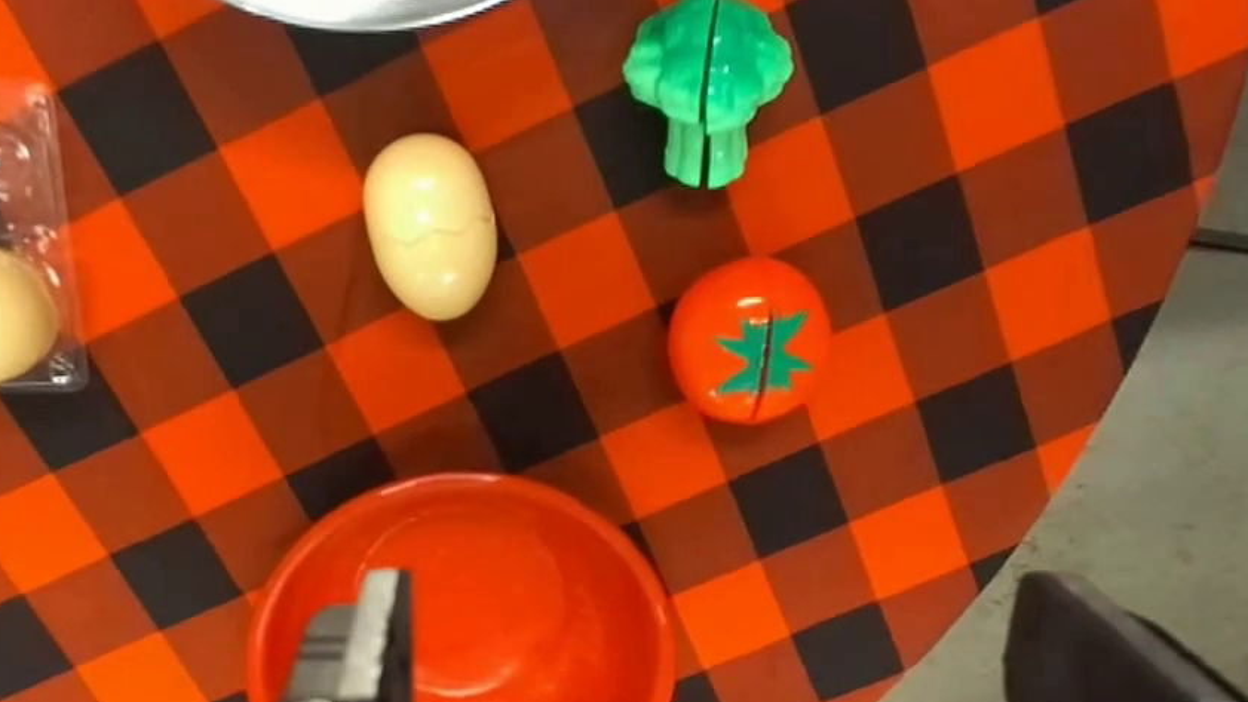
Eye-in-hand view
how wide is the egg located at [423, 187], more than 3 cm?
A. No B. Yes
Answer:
B. Yes
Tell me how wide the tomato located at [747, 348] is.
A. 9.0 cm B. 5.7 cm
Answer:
B. 5.7 cm
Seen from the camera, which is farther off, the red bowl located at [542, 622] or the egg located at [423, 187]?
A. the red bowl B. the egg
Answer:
A. the red bowl
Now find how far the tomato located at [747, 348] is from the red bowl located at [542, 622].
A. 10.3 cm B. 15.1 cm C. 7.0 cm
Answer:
B. 15.1 cm
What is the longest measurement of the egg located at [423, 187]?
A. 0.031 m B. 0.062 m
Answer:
B. 0.062 m
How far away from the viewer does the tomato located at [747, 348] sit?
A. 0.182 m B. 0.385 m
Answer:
B. 0.385 m
